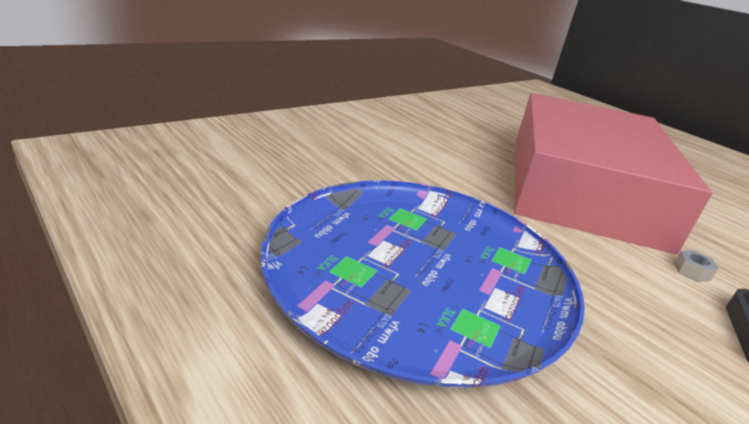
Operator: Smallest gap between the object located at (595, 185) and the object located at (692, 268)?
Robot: about 1.1 cm
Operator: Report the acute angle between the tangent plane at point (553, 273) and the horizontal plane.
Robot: about 26 degrees
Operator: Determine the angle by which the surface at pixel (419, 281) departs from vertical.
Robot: about 90 degrees
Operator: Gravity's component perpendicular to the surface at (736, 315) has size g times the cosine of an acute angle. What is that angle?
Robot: about 90 degrees
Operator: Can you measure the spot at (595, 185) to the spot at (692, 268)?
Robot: about 10.1 cm
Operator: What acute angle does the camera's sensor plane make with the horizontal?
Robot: about 60 degrees
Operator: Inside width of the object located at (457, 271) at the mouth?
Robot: about 22.2 cm
